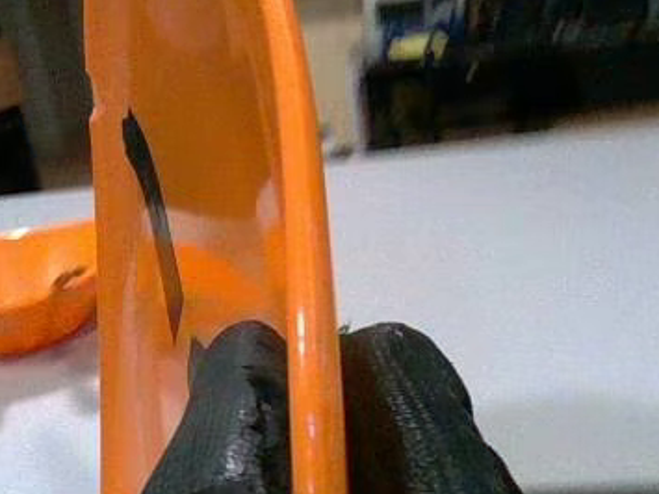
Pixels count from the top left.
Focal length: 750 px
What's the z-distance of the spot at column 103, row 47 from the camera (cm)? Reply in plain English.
Measured from the camera, the spot at column 103, row 47 is 17.0 cm away.
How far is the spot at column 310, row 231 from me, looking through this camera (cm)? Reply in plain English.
The camera sees the spot at column 310, row 231 at a depth of 7.5 cm.
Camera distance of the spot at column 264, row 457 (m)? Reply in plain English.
The z-distance from the camera to the spot at column 264, row 457 is 0.063 m.
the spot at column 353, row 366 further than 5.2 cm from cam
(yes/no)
yes
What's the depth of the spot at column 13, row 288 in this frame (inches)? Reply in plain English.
The estimated depth of the spot at column 13, row 288 from the camera is 21.4 in.
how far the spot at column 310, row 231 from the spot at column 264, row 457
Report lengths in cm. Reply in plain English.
The real-world distance between the spot at column 310, row 231 and the spot at column 264, row 457 is approximately 2.3 cm.
